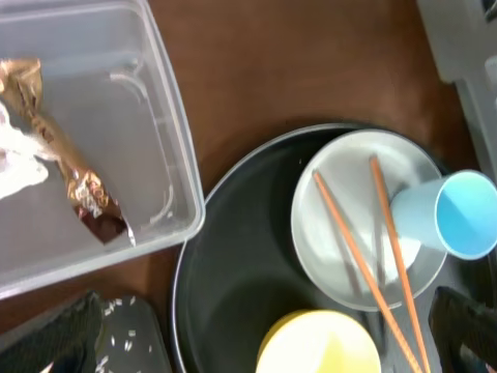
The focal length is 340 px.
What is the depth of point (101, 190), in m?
0.280
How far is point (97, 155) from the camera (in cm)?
31.8
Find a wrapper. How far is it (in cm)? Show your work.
Pixel: (15, 76)
Endpoints: (7, 60), (120, 233)
Size in the image = sqrt((120 - 7)**2 + (233 - 60)**2) = 207 px
Actual size ~ 16.5 cm
Distance = focal length * actual size / size in the image = 340 * 16.5 / 207 = 27.1 cm
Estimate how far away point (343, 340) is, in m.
0.334
